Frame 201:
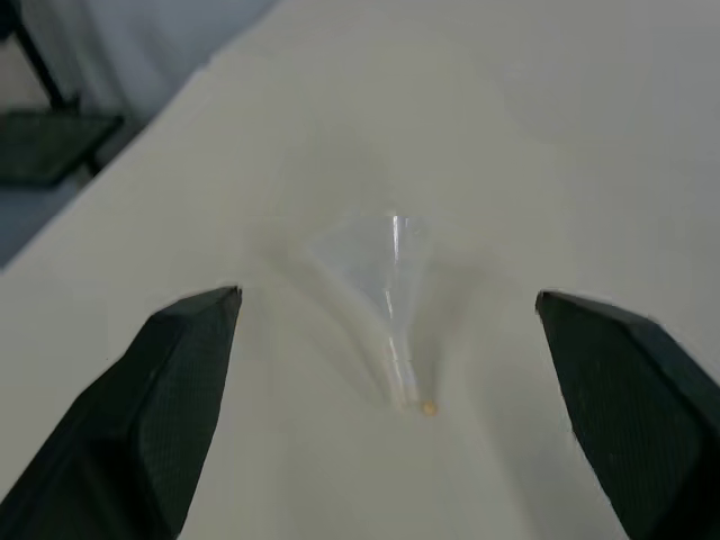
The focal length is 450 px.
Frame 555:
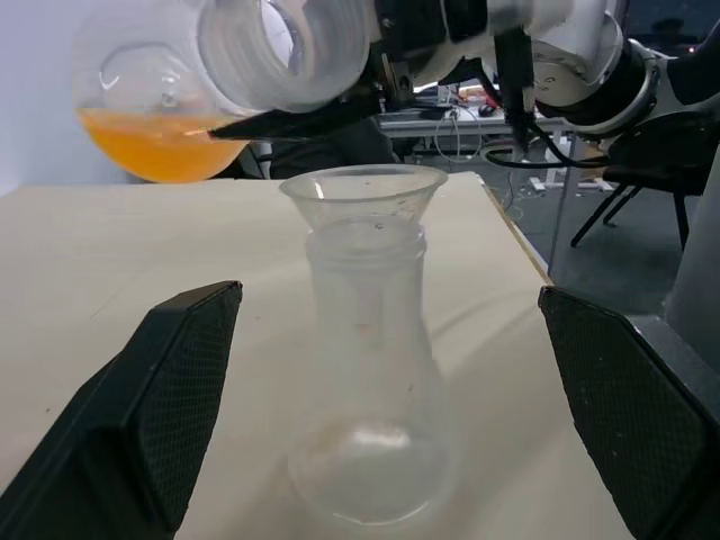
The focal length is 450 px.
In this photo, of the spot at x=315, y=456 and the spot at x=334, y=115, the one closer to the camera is the spot at x=334, y=115.
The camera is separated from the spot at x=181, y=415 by 6.8 cm.
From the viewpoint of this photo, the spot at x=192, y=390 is 7.1 cm away.
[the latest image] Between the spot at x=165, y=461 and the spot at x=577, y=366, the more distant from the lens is the spot at x=577, y=366.
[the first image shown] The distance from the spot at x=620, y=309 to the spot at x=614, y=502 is 3.2 cm.
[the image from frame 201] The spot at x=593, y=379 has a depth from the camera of 7.9 cm.
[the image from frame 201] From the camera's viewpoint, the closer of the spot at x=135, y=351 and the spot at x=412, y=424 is the spot at x=135, y=351.
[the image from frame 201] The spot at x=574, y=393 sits 8.6 cm from the camera.
